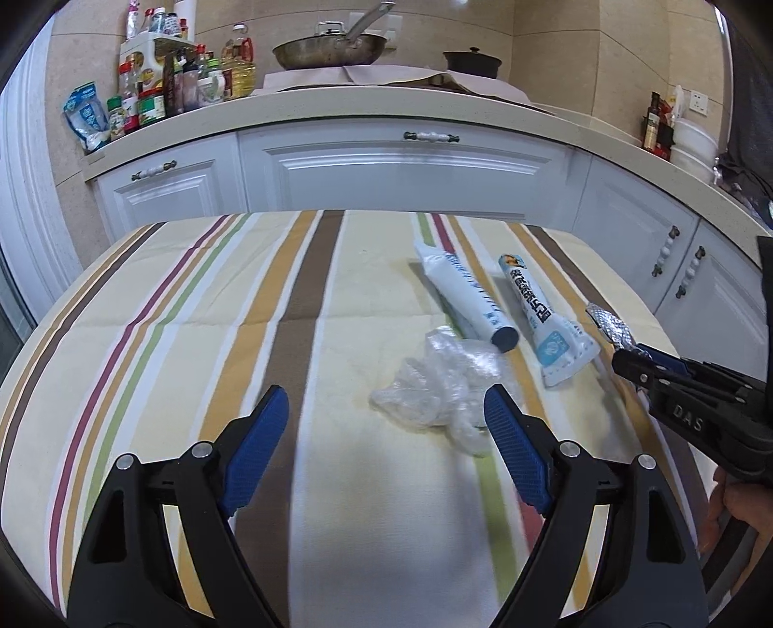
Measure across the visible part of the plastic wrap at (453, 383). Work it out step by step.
Physical span ~ 5.9 cm
Edges: (425, 429), (480, 340)
Span in the image = sqrt((480 - 425)**2 + (429 - 340)**2) = 105 px
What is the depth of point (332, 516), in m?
0.117
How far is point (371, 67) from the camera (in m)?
0.514
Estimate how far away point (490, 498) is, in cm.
12.5
